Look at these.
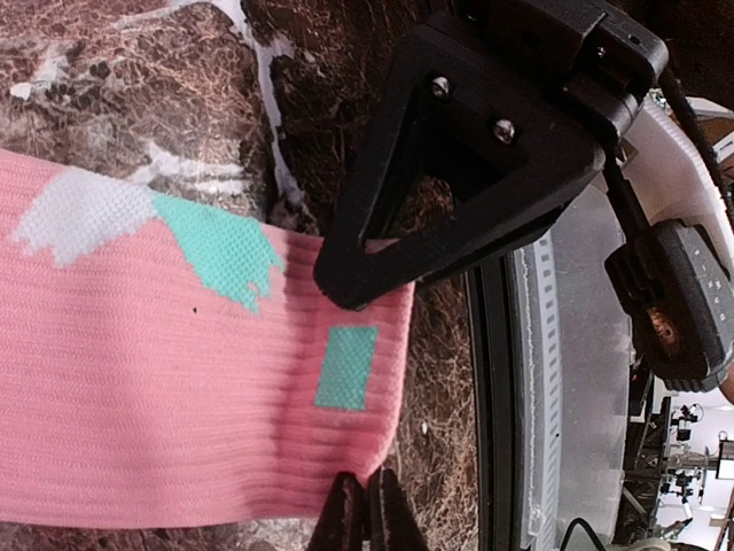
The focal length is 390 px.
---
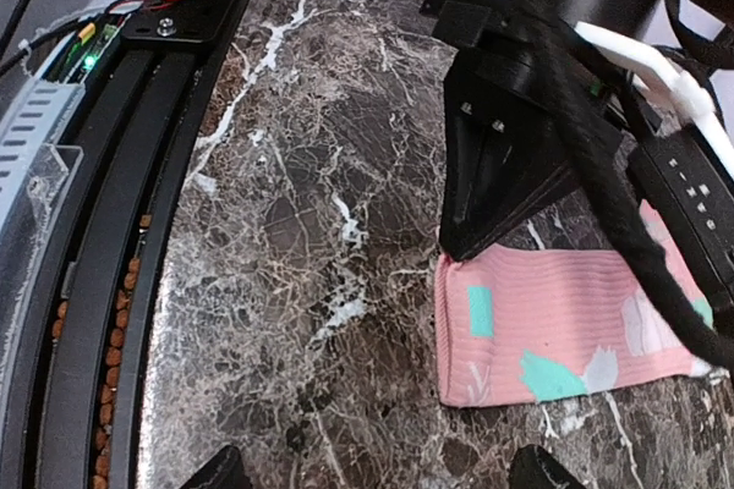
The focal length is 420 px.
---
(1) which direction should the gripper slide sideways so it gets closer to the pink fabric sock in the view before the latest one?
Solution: left
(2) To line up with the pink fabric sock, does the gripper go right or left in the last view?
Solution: right
